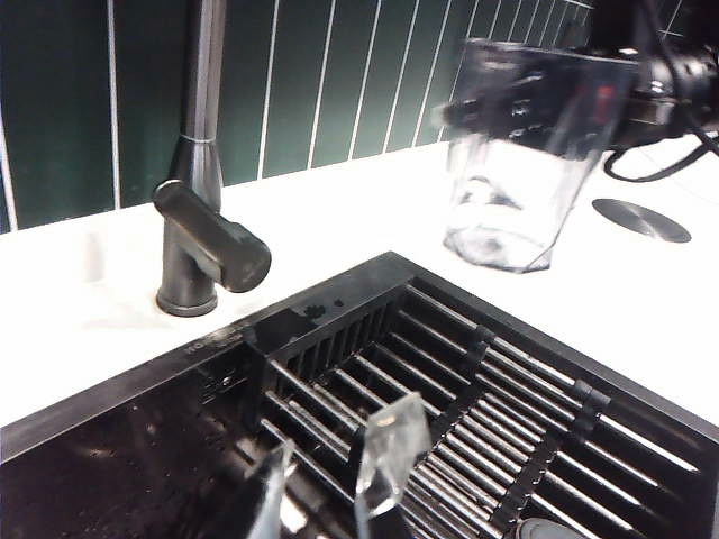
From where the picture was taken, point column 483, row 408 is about forty-nine centimetres away.
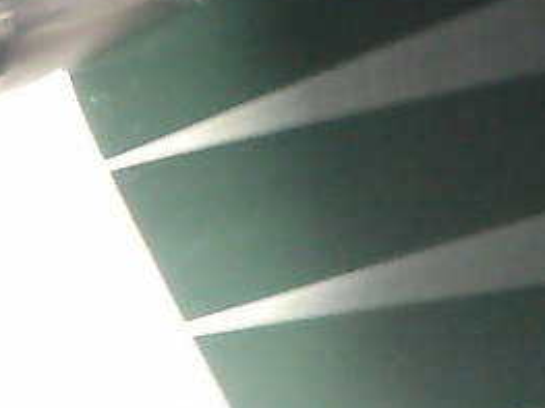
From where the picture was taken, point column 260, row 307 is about thirty-eight centimetres away.
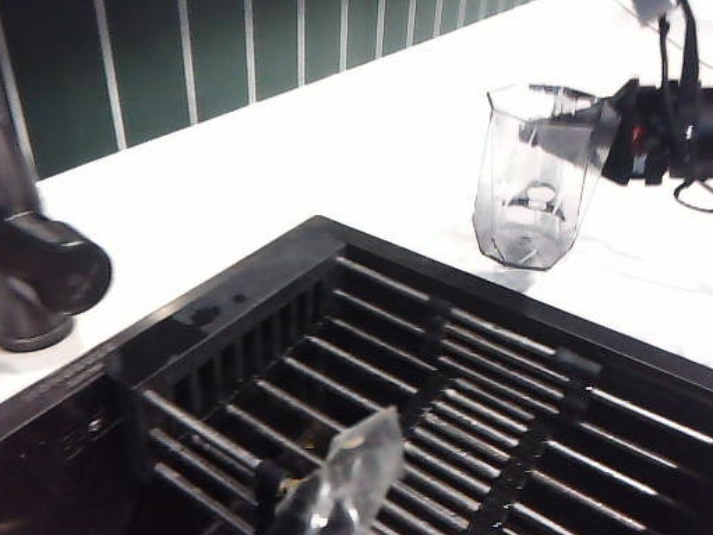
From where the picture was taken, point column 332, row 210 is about fifty-seven centimetres away.
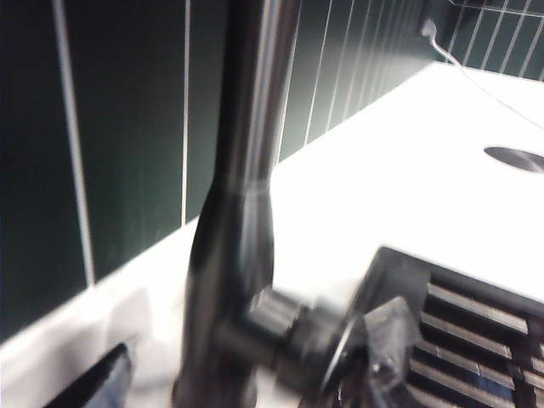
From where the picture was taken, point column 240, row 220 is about fifteen centimetres away.
